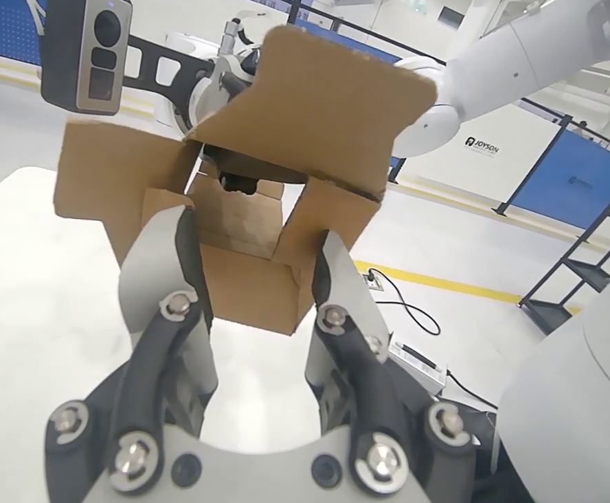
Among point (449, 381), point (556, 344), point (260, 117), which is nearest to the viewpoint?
point (260, 117)

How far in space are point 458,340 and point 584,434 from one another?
148.0cm

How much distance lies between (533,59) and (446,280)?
194.2cm

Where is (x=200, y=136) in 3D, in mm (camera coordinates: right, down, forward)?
(-35, -39, 106)

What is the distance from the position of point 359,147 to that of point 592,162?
4702mm

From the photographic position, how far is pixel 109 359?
1.105 ft

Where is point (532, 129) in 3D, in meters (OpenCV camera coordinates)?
(2.224, -1.199, 3.370)

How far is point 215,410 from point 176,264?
0.314 meters

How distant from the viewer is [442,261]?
7.786 feet

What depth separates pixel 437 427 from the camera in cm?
6.9

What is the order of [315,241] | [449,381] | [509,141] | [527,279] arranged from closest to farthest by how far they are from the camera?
[315,241]
[449,381]
[527,279]
[509,141]

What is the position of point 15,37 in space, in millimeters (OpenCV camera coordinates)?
(-2298, -1721, 2170)

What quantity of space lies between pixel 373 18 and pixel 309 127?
21.531 ft

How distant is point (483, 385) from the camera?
1528 mm

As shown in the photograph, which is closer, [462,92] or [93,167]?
[93,167]

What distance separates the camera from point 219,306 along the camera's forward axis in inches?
6.03

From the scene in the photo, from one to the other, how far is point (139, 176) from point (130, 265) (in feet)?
0.117

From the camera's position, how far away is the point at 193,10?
7.704 feet

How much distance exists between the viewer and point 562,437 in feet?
1.214

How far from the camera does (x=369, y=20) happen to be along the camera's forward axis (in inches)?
211.15

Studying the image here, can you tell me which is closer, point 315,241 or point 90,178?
point 90,178

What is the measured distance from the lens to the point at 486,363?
1664 millimetres
